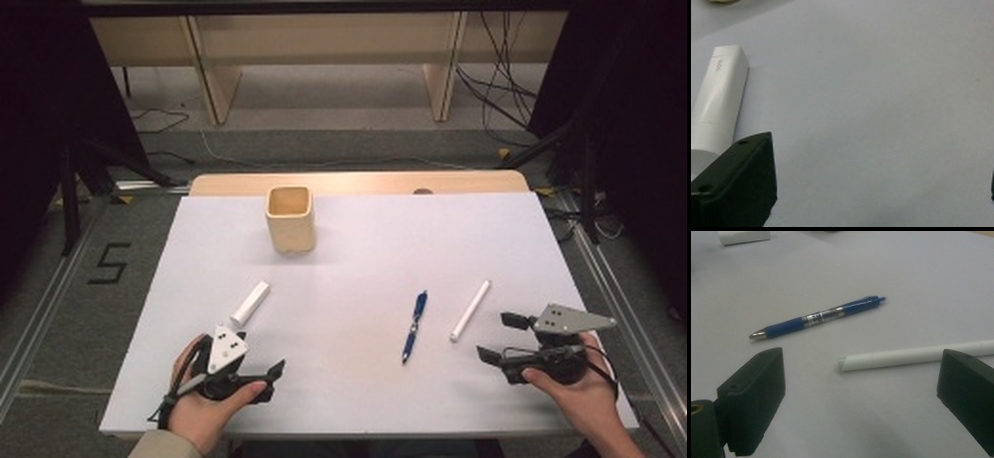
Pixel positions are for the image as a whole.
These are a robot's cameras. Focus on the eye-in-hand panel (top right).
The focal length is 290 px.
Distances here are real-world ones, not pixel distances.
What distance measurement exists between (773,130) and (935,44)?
13.2 centimetres

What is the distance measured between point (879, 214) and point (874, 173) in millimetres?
22

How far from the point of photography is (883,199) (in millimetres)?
147

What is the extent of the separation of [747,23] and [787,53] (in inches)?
2.22

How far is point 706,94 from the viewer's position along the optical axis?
0.577 feet

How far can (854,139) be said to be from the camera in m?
0.171

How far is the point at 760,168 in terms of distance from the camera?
88 mm

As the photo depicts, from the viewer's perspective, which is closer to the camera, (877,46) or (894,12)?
(877,46)

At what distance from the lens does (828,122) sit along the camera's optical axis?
0.180m

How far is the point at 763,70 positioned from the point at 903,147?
0.116 m

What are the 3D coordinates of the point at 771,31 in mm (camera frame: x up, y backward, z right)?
(66, -244, -57)

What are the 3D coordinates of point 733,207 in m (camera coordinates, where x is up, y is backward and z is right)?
(-0.022, -0.070, -0.026)

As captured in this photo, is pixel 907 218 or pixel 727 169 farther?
pixel 907 218

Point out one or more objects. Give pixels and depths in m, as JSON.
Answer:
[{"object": "tube", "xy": [715, 106], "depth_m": 0.170}]

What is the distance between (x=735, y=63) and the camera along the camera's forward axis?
19.6 centimetres

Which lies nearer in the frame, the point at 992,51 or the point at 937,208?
the point at 937,208

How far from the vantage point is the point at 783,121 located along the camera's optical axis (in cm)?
18.5

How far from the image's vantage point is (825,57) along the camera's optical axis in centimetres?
21.9
